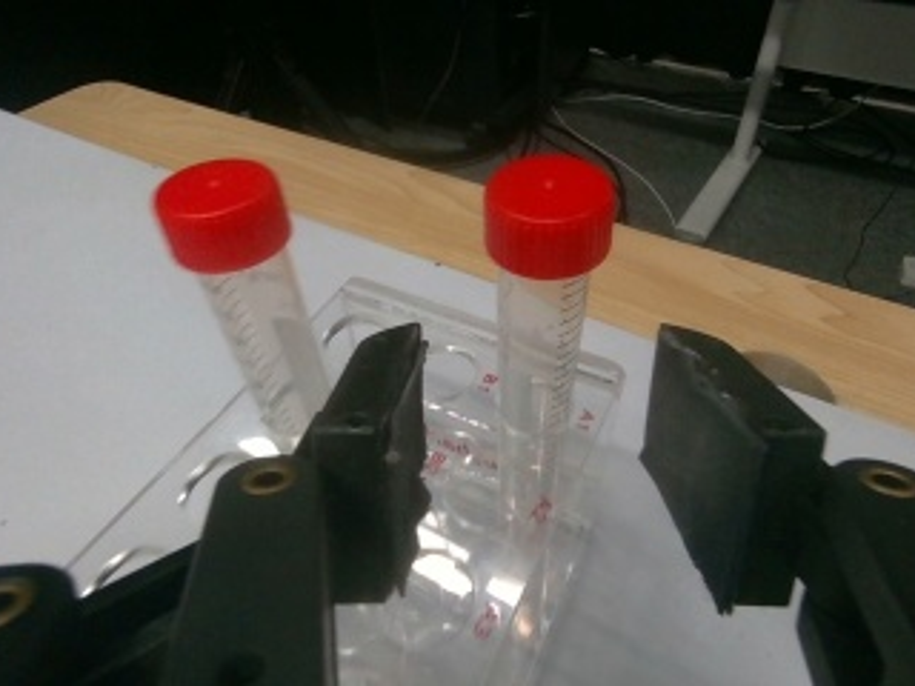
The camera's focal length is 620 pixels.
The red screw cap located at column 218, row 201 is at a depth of 99 mm.
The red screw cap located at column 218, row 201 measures 19 mm across.
